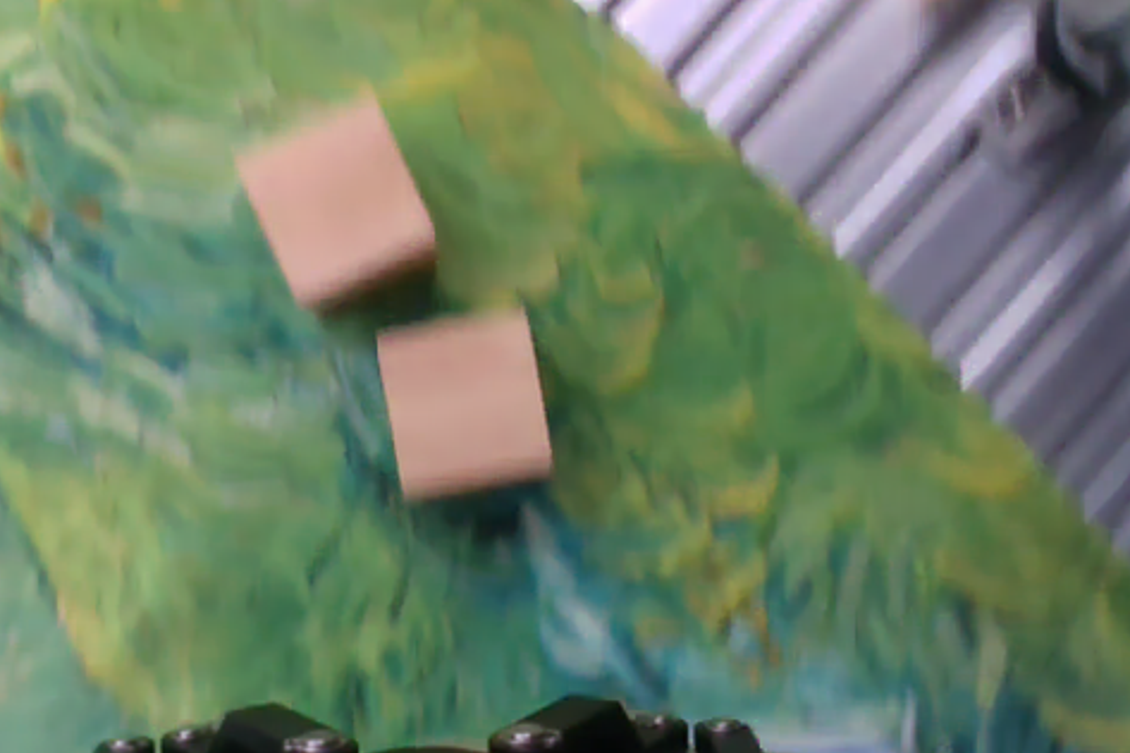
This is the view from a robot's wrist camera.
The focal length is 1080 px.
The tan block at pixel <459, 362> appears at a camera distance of 42 cm.
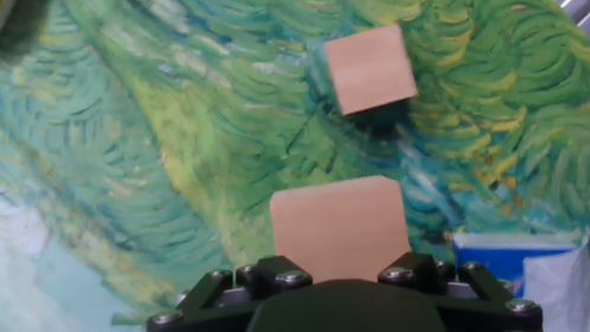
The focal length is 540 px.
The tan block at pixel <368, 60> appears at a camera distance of 41 cm.
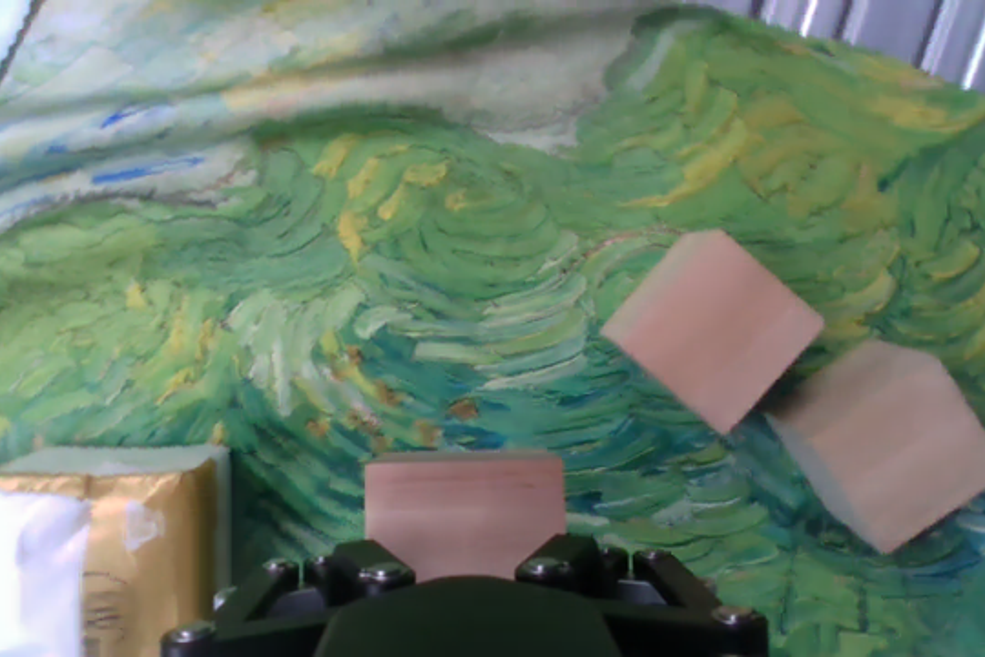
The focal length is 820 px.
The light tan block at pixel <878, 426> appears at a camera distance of 33 cm.
